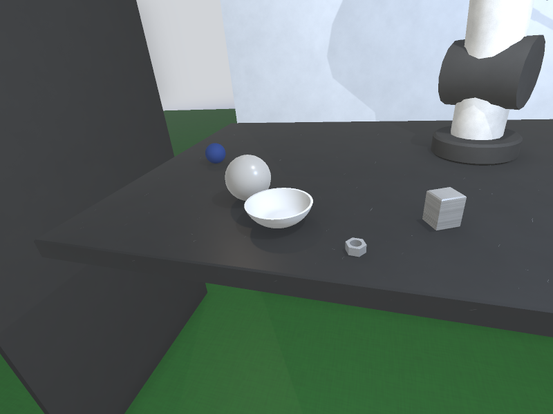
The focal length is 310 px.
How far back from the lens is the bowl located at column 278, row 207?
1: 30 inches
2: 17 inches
2
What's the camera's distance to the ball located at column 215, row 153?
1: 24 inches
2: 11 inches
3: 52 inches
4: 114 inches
1
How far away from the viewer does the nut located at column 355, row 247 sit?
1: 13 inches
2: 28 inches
1
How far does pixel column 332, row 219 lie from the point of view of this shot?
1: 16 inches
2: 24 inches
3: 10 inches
1
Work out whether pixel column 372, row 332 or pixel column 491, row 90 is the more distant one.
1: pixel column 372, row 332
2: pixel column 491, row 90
1
